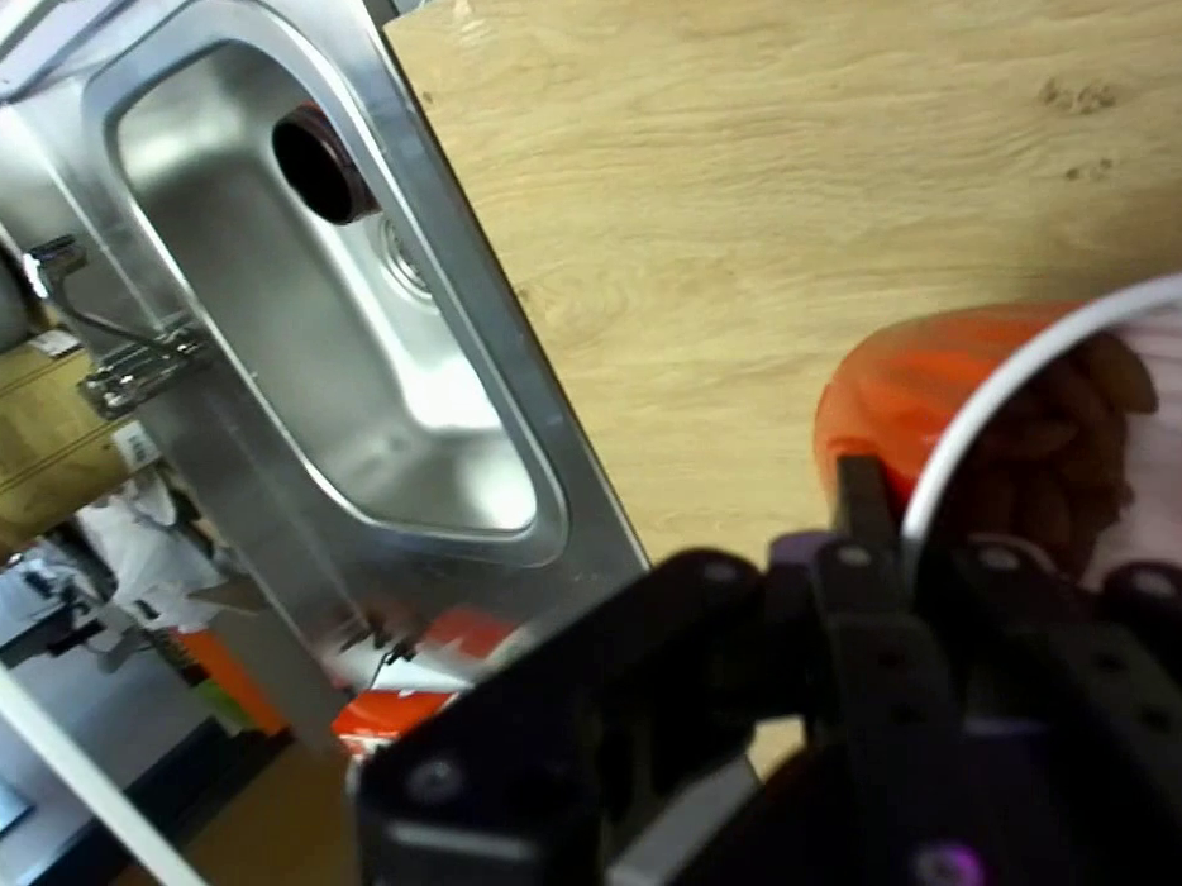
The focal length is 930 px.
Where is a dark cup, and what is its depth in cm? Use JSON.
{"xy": [320, 168], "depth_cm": 72.8}
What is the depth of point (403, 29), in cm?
48.3
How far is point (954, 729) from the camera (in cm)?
8.8
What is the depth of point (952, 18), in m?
0.34
